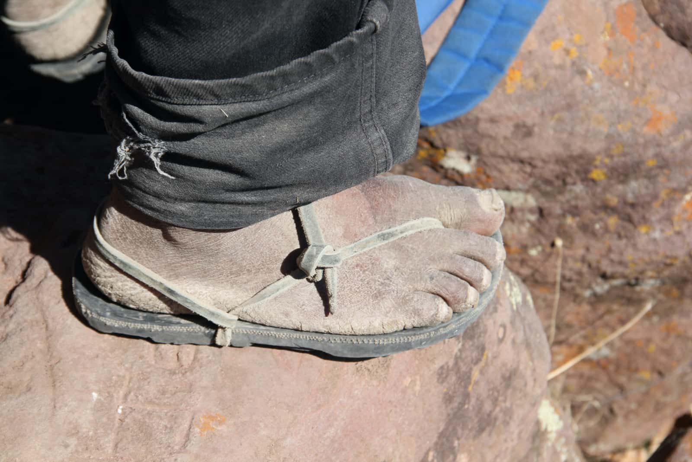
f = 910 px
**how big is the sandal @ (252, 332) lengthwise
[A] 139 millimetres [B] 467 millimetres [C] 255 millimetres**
C

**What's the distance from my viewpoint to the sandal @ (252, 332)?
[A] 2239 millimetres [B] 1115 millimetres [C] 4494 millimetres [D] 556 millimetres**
D

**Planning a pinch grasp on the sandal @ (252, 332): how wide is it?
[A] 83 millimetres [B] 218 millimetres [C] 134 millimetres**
A

